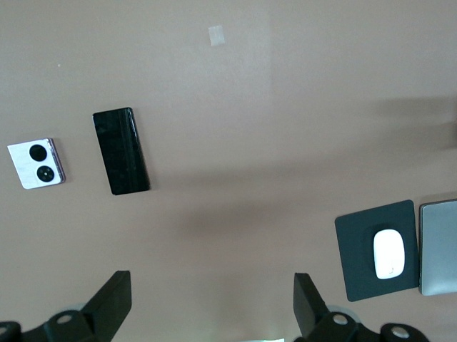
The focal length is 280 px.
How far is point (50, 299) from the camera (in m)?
0.58
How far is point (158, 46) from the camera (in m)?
0.47
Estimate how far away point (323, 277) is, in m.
0.59
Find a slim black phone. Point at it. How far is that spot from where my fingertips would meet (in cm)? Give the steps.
Where the fingertips would meet: at (213, 278), depth ≈ 16.4 cm
Slim black phone: at (116, 131), depth ≈ 49.8 cm
Forward = object depth - fingertip depth = 49.8 - 16.4 = 33.4 cm
Right of the fingertips ≈ -19.5 cm
Down from the fingertips ≈ -14.0 cm
Distance = √(forward² + right² + down²) = √(33.4² + (-19.5)² + (-14.0)²) = 41.1 cm
